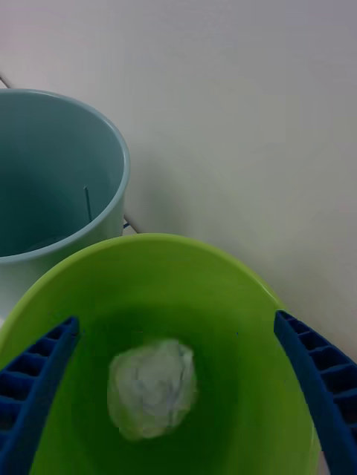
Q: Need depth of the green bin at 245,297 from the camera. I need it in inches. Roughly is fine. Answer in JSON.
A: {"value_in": 8}
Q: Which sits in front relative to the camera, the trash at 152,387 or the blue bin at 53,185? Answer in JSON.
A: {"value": "trash"}
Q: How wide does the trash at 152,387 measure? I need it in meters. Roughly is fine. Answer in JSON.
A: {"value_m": 0.08}
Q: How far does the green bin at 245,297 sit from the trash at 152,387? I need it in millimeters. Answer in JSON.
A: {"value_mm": 133}
